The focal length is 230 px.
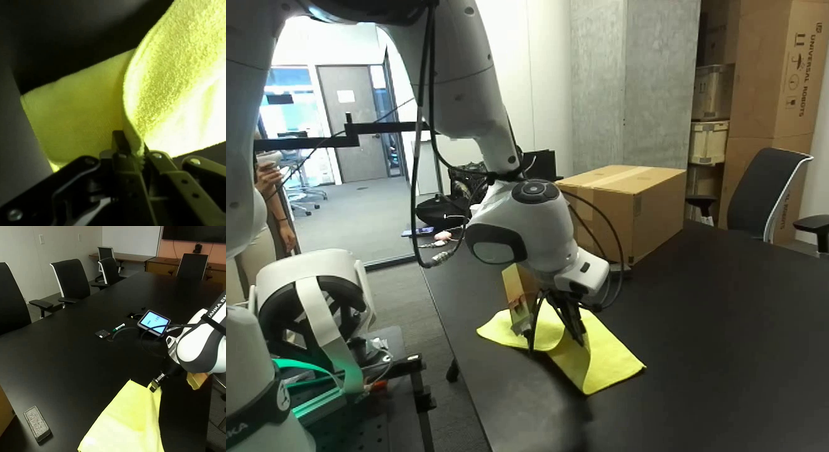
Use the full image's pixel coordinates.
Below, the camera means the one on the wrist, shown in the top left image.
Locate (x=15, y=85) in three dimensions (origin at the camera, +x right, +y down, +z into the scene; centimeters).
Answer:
(-9.3, -2.6, 21.1)

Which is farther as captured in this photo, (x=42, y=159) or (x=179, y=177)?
(x=42, y=159)

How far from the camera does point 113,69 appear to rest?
19.6 cm

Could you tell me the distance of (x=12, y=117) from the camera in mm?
228

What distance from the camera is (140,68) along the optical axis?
0.633 feet

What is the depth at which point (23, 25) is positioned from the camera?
0.19m

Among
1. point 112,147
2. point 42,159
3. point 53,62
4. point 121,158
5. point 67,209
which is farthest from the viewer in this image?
point 42,159

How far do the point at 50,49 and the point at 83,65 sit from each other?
36mm

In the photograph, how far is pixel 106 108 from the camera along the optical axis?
0.636 feet

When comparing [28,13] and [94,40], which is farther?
[94,40]

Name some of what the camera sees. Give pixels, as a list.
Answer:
- flat towel [77,116]

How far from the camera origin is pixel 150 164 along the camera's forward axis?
0.13 metres

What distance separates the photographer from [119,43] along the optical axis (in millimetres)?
226

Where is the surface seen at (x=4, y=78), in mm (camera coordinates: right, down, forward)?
(-101, -33, 203)

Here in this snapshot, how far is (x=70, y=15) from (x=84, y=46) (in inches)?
1.18

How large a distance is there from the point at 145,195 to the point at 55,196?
3.6cm

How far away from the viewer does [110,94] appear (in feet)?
0.64

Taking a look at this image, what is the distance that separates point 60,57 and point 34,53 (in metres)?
0.02
